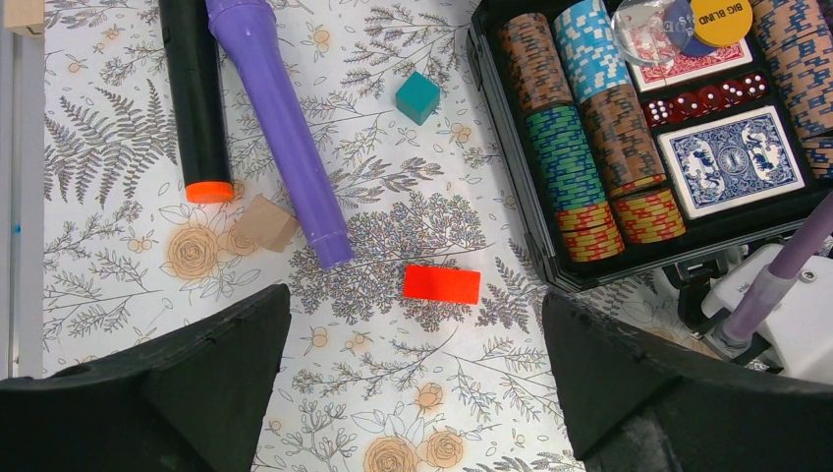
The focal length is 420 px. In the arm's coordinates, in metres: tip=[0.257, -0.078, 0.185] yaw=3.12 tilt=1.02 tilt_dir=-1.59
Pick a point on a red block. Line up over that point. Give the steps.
Red block: at (435, 284)
Going straight down, the gripper lands at: (414, 298)
Error right in the picture ≈ 0.016 m
Error up in the picture ≈ 0.009 m
Picture right, in the arm's axes = (cos(yaw), sin(yaw)) = (cos(3.12), sin(3.12)) = (-1.000, 0.022)
Picture up, in the arm's axes = (-sin(yaw), cos(yaw)) = (-0.022, -1.000)
Move = error right × picture right + error up × picture up = 0.016 × (-1.000, 0.022) + 0.009 × (-0.022, -1.000) = (-0.016, -0.009) m
New position = tip + move = (0.257, -0.078) + (-0.016, -0.009) = (0.241, -0.087) m
Length of the move = √((-0.016)² + (-0.009)²) = 0.018 m
Lined up to begin with (within 0.02 m)? 0.018 < 0.02, so yes
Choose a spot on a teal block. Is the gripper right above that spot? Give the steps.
Teal block: at (417, 95)
Going straight down, the gripper lands at: (414, 298)
Error right in the picture ≈ 0.003 m
Error up in the picture ≈ 0.149 m
Picture right, in the arm's axes = (cos(yaw), sin(yaw)) = (cos(3.12), sin(3.12)) = (-1.000, 0.022)
Picture up, in the arm's axes = (-sin(yaw), cos(yaw)) = (-0.022, -1.000)
Move = error right × picture right + error up × picture up = 0.003 × (-1.000, 0.022) + 0.149 × (-0.022, -1.000) = (-0.006, -0.149) m
New position = tip + move = (0.257, -0.078) + (-0.006, -0.149) = (0.251, -0.227) m
Length of the move = √((-0.006)² + (-0.149)²) = 0.149 m
Lined up (within 0.02 m)? 0.149 ≥ 0.02, so no
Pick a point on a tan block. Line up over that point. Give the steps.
Tan block: at (267, 225)
Going straight down, the gripper lands at: (414, 298)
Error right in the picture ≈ -0.104 m
Error up in the picture ≈ 0.051 m
Picture right, in the arm's axes = (cos(yaw), sin(yaw)) = (cos(3.12), sin(3.12)) = (-1.000, 0.022)
Picture up, in the arm's axes = (-sin(yaw), cos(yaw)) = (-0.022, -1.000)
Move = error right × picture right + error up × picture up = -0.104 × (-1.000, 0.022) + 0.051 × (-0.022, -1.000) = (0.103, -0.053) m
New position = tip + move = (0.257, -0.078) + (0.103, -0.053) = (0.360, -0.131) m
Length of the move = √(0.103² + (-0.053)²) = 0.116 m
Lined up to begin with (within 0.02 m)? 0.116 ≥ 0.02, so no
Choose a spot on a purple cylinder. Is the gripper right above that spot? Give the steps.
Purple cylinder: at (247, 29)
Going straight down, the gripper lands at: (414, 298)
Error right in the picture ≈ -0.122 m
Error up in the picture ≈ 0.191 m
Picture right, in the arm's axes = (cos(yaw), sin(yaw)) = (cos(3.12), sin(3.12)) = (-1.000, 0.022)
Picture up, in the arm's axes = (-sin(yaw), cos(yaw)) = (-0.022, -1.000)
Move = error right × picture right + error up × picture up = -0.122 × (-1.000, 0.022) + 0.191 × (-0.022, -1.000) = (0.118, -0.194) m
New position = tip + move = (0.257, -0.078) + (0.118, -0.194) = (0.375, -0.272) m
Length of the move = √(0.118² + (-0.194)²) = 0.227 m
Lined up (within 0.02 m)? 0.227 ≥ 0.02, so no
